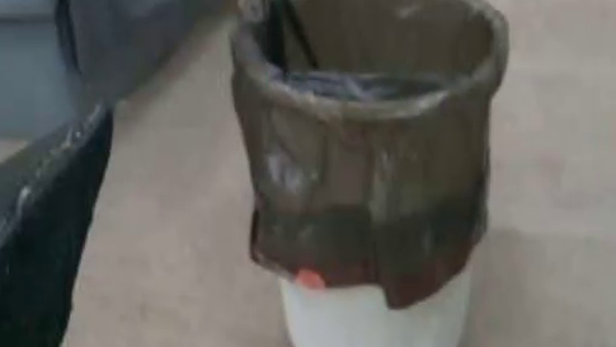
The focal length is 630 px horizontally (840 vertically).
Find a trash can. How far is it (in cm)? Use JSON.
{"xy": [372, 181], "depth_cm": 49.1}
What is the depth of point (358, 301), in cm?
54.1
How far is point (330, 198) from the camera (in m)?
0.501
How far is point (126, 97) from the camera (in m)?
1.110
